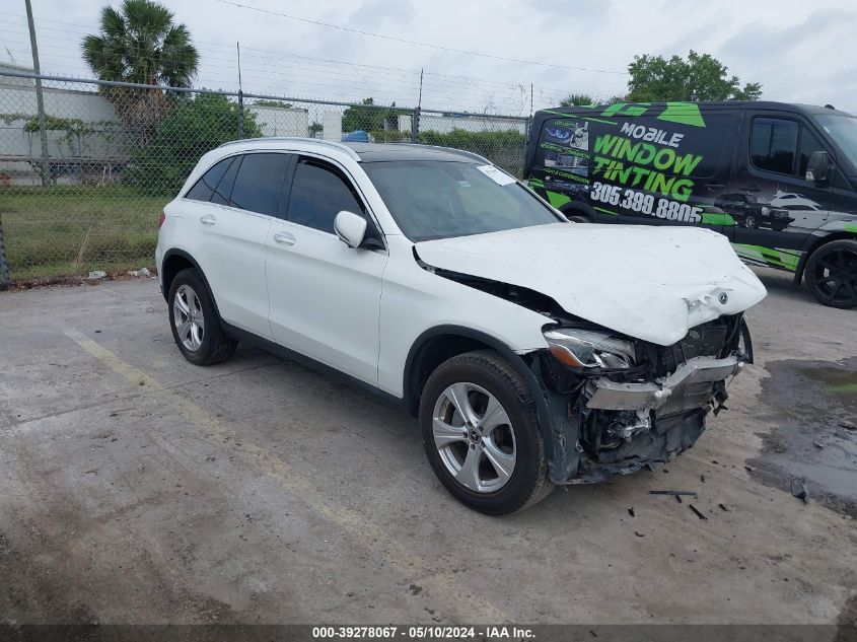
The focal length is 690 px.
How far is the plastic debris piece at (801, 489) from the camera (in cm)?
386.1
